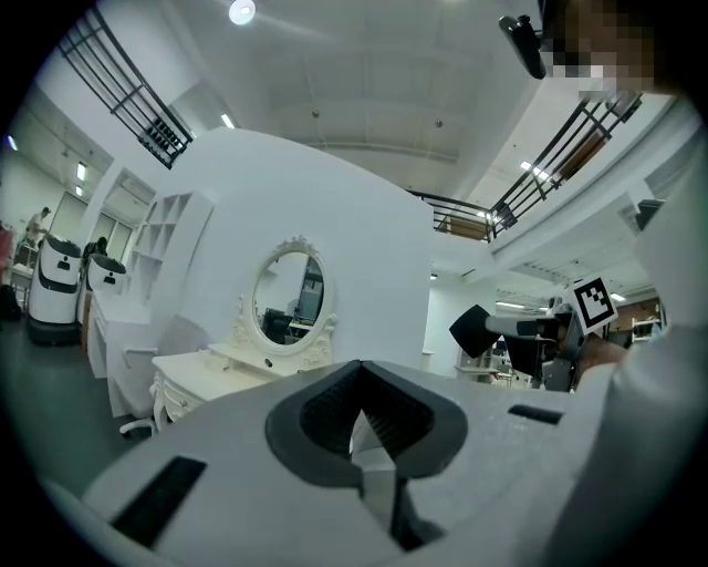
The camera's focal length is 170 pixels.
Camera-wise, the spot at (402, 265) or the spot at (295, 342), which is closer? spot at (295, 342)
does the spot at (321, 230) exceed 2100 mm in distance from the camera no
How far away does the spot at (302, 267) sit from the point where this was shot (millimetres)? 1013
Note to self: check how much farther the spot at (401, 137) is from the camera than the spot at (482, 255). Report lengths in millimetres. 1046
Estimate the real-world distance between the spot at (401, 137) and the spot at (402, 265). Report lengths in millimetres. 4842
What's the depth of the spot at (503, 237) in this frame (millimetres)? 2213
